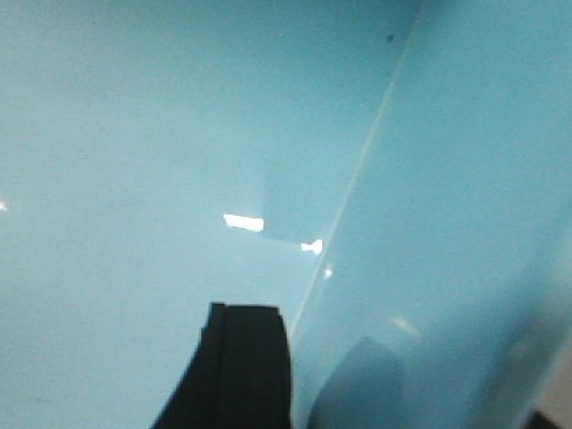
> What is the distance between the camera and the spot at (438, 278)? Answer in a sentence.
I'd estimate 0.08 m.
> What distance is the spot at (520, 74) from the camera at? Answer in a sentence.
The camera is 0.08 m from the spot at (520, 74).
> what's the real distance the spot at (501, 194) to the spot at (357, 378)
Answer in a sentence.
I'd say 0.04 m.
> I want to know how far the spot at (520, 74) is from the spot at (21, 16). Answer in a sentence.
They're about 0.11 m apart.
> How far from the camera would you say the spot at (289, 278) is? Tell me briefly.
Approximately 0.16 m.
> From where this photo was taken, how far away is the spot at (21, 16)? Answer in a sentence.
I'd estimate 0.14 m.
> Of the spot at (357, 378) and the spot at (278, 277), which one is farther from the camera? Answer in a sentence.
The spot at (278, 277) is more distant.
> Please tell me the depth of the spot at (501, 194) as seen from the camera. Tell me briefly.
Approximately 0.07 m.
